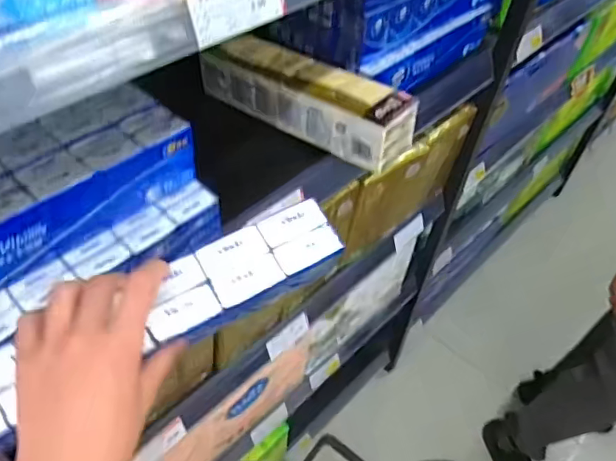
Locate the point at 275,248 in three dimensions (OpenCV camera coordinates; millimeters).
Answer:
(-25, 14, 412)

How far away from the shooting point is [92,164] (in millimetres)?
471

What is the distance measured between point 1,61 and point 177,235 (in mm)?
251

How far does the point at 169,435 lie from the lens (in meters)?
0.767

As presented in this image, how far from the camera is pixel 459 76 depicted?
2.931 ft

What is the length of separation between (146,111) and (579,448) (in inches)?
64.88

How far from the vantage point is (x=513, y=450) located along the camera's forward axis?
137.2cm

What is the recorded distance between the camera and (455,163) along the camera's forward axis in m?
1.051

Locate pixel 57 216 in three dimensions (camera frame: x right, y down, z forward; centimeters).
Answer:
(-22.1, -1.2, 45.8)

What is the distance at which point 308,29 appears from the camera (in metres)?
0.762

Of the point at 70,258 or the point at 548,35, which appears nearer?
the point at 70,258

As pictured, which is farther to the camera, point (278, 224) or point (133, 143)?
point (133, 143)

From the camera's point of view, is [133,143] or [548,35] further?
[548,35]

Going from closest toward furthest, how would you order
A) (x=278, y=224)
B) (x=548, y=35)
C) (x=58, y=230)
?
(x=278, y=224) → (x=58, y=230) → (x=548, y=35)

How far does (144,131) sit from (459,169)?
73.7 centimetres

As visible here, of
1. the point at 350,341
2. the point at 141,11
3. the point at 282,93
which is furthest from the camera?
the point at 350,341

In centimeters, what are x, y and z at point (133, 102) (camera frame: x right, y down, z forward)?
(-17.9, -13.1, 53.7)

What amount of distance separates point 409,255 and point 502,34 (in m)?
0.515

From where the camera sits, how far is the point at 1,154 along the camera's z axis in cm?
47.4

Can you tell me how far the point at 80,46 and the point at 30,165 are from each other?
0.164 meters

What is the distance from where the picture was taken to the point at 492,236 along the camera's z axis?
5.690ft

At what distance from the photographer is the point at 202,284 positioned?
39.3 cm

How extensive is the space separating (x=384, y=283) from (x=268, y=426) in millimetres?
393
